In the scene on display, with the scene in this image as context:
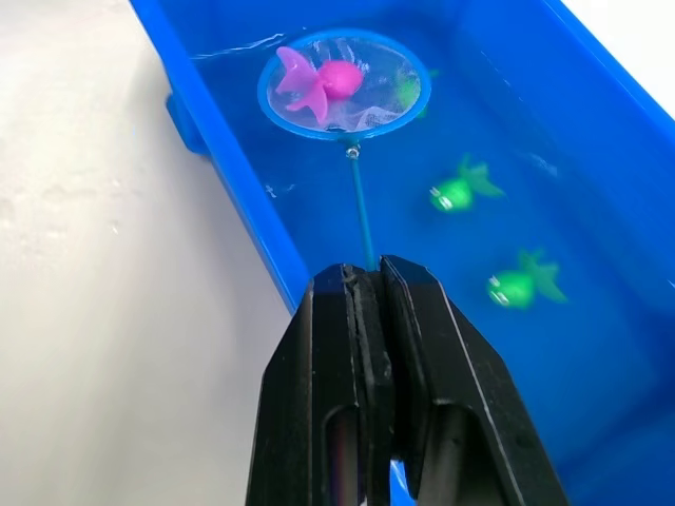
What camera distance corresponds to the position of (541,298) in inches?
7.74

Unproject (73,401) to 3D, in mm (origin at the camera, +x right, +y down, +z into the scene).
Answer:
(-120, 69, 185)

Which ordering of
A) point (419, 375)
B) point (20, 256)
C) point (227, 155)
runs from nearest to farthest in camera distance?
point (419, 375) < point (227, 155) < point (20, 256)

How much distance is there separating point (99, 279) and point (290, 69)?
141 mm

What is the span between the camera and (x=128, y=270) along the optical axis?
0.21 m

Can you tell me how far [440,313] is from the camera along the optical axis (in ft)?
0.22

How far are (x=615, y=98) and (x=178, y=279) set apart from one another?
23.1cm

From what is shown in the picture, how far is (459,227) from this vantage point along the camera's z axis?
20.8 centimetres

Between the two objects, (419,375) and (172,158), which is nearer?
(419,375)

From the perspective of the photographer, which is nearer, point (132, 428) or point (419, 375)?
point (419, 375)

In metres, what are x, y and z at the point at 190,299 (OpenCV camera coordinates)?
(-0.074, 0.025, 0.208)

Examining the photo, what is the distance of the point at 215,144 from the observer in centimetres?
14.8

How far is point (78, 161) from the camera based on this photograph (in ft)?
0.77

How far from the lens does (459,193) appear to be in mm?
206

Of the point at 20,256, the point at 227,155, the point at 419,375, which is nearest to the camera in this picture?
the point at 419,375

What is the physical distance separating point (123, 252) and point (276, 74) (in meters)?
0.12

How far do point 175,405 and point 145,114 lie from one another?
173 millimetres

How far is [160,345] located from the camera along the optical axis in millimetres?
198

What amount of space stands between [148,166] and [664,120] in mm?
262

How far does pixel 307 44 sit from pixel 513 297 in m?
0.15

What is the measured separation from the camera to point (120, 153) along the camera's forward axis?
0.24 metres

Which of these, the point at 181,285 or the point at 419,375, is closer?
the point at 419,375

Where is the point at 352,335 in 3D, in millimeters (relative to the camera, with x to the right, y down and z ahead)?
(2, 13, 63)
